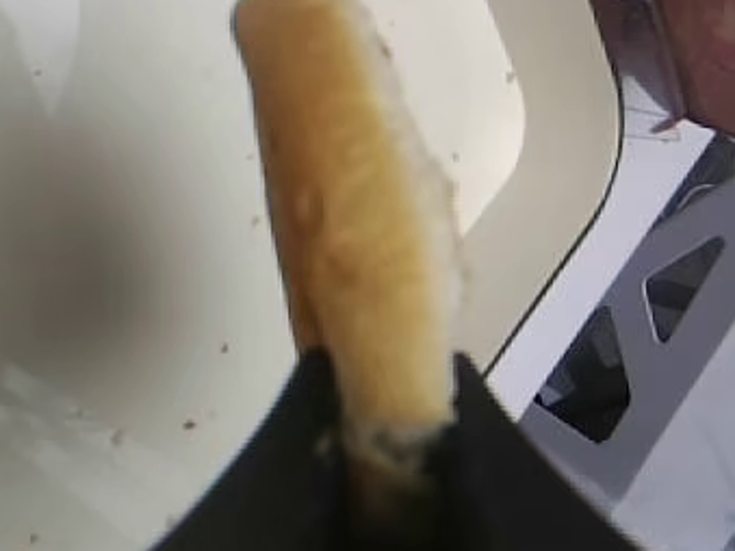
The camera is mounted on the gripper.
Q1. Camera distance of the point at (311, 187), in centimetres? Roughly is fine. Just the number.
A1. 10

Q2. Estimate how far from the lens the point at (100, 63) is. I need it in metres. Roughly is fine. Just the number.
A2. 0.19

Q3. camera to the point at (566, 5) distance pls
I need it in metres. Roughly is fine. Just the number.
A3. 0.25

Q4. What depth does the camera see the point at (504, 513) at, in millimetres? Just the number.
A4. 83

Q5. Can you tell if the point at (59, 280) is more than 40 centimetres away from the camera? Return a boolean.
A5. false

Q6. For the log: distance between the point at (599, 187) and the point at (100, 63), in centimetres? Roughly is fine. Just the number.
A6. 14

